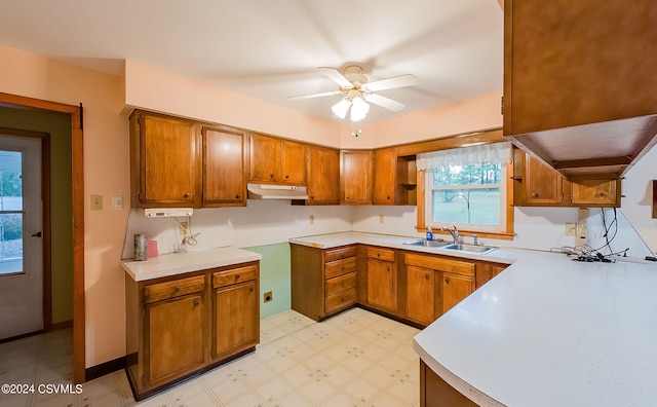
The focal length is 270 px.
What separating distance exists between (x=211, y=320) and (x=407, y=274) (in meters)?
2.04

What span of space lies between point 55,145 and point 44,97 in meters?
1.27

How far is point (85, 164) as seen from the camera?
7.17 ft

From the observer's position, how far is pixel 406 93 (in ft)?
8.86

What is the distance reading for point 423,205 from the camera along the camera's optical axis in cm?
360

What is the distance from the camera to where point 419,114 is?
130 inches

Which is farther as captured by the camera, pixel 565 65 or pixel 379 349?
pixel 379 349

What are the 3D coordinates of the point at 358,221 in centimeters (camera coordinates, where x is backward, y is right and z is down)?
(-433, 48, 29)

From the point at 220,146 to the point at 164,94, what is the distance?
60cm

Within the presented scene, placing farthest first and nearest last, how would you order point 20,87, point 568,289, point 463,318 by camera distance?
1. point 20,87
2. point 568,289
3. point 463,318

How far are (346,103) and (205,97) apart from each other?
4.33ft

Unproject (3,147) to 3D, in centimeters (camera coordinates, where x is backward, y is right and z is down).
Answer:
(-280, -336, -58)

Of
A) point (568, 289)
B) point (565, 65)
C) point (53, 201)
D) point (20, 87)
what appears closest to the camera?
point (565, 65)

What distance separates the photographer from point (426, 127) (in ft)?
10.6

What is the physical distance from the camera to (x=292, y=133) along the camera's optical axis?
320cm

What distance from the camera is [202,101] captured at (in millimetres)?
2490

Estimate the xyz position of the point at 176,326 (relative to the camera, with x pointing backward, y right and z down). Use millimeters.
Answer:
(-2086, -1171, 943)

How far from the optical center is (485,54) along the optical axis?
78.3 inches

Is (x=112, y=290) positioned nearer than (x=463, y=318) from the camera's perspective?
No

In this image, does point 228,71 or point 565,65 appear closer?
point 565,65

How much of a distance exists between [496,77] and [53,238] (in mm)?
4779

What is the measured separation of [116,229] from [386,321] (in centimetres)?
289

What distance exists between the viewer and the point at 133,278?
195 cm
